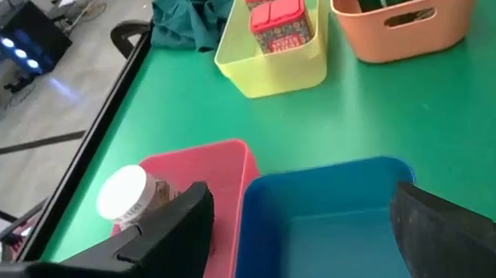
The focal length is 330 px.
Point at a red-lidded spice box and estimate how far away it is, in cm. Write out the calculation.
Pixel: (279, 22)
Opposite edges: (252, 33), (306, 17)
Apparent size = sqrt((306 - 252)^2 + (33 - 17)^2) = 56 px
Physical size ≈ 6.3 cm
Distance = focal length * physical size / apparent size = 330 * 6.3 / 56 = 37.1 cm
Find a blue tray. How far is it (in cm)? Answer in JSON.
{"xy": [322, 271], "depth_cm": 26.4}
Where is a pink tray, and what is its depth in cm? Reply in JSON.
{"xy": [219, 163], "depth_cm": 31.9}
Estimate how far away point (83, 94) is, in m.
2.49
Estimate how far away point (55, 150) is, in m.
2.16
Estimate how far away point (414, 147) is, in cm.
30.2
